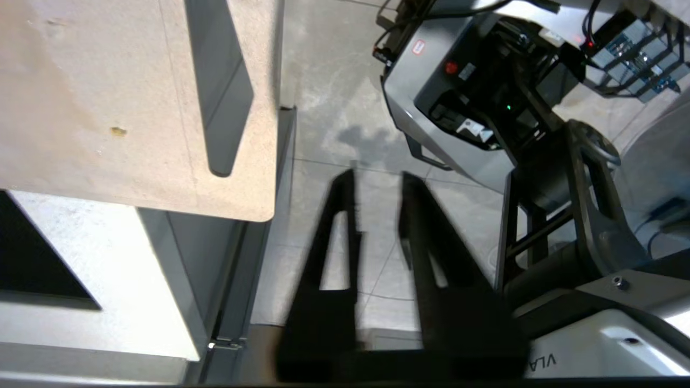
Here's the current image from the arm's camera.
Question: If you measured from the camera, how much farther would point x=90, y=264 be than point x=137, y=44?
Answer: 18.1 cm

Question: If you measured from the camera, how much farther would point x=237, y=364 be than point x=70, y=95?
Answer: 49.0 cm

Question: If you measured from the camera, how much farther would point x=649, y=219 be than point x=347, y=16?
Answer: 59.8 cm

Question: If you measured from the camera, how much farther would point x=667, y=217 be than the board near x=108, y=97?
Answer: 134.5 cm

Question: Tell me the distance between the board near x=108, y=97 and point x=347, y=16.
Answer: 89.0 cm

Question: what is distance between point x=667, y=217 and point x=649, y=219
Answer: 6.8 cm

